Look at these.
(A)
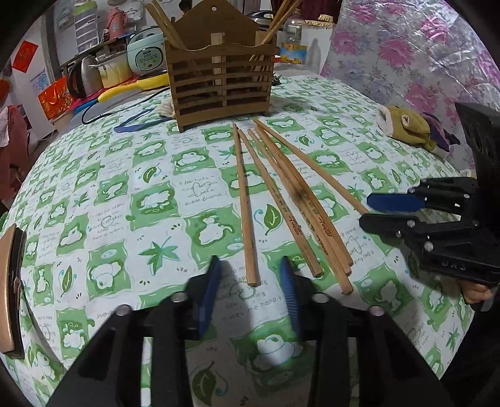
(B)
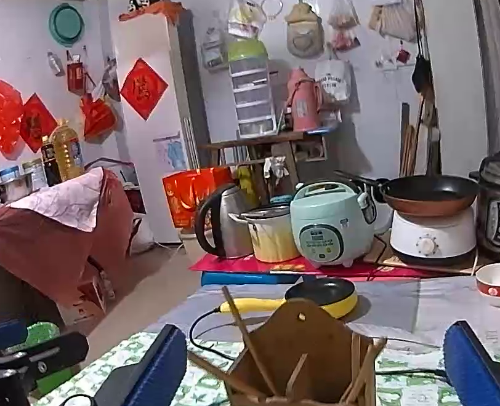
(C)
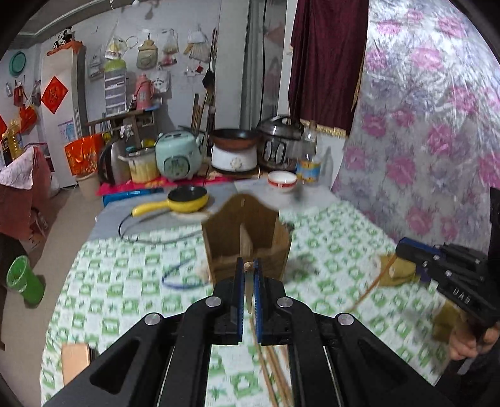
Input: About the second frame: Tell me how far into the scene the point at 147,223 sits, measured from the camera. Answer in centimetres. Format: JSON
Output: {"result_cm": 295.4}
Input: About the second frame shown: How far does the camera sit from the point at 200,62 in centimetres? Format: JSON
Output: {"result_cm": 263.7}
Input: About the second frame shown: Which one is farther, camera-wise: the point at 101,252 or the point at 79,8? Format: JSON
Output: {"result": "point at 79,8"}
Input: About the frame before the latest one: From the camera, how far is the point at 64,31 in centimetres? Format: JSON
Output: {"result_cm": 266.4}
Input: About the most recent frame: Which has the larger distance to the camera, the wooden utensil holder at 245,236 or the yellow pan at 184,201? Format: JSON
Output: {"result": "yellow pan"}
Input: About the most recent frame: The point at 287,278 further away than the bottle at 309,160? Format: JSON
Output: {"result": false}
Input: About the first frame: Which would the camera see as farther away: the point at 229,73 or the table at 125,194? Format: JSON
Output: {"result": "point at 229,73"}
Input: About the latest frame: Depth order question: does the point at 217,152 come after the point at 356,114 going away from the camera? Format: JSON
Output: {"result": true}
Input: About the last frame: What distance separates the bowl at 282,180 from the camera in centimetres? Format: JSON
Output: {"result_cm": 76.9}
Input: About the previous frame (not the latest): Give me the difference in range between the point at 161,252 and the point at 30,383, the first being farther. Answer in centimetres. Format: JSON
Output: {"result_cm": 271.1}
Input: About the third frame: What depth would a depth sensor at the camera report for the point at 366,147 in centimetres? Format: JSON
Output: {"result_cm": 63.2}
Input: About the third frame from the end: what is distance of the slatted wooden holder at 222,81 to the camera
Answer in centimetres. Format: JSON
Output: {"result_cm": 20.7}
